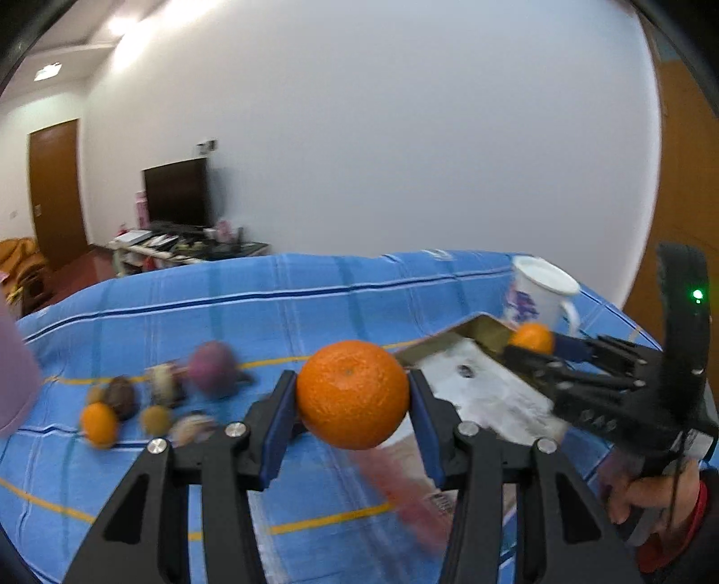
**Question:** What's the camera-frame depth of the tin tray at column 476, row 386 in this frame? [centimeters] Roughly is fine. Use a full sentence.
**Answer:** The tin tray at column 476, row 386 sits 25 centimeters from the camera.

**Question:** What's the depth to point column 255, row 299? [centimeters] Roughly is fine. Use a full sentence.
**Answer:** Point column 255, row 299 lies at roughly 29 centimeters from the camera.

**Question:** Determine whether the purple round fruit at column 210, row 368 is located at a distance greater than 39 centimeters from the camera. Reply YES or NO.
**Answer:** NO.

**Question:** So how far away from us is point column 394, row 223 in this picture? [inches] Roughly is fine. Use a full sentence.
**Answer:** The distance from the camera to point column 394, row 223 is 49 inches.

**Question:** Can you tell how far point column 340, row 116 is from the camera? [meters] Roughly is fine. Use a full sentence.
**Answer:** The depth of point column 340, row 116 is 1.07 meters.

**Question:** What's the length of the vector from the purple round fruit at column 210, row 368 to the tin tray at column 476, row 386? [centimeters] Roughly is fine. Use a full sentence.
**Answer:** Going straight from the purple round fruit at column 210, row 368 to the tin tray at column 476, row 386 covers 24 centimeters.

